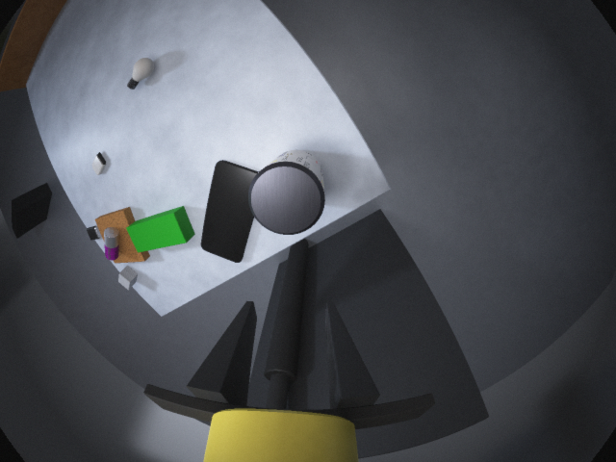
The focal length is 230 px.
From the look of it, the spot at (504, 112) is 77.5 cm from the camera.
Comparing the phone at (228, 212) with the can at (288, 193), the object at greater depth is the phone.
The battery at (112, 243) is at a depth of 31.9 cm.
Looking at the block at (127, 277) and the plug at (98, 164), the one further back is the block.
A string stretched from the block at (127, 277) to the phone at (228, 212) would measure 31.3 cm.
The range from the camera to the spot at (300, 75) is 24.6 cm.
Of the bulb at (141, 71) and the box at (161, 230), the more remote from the camera is the box.
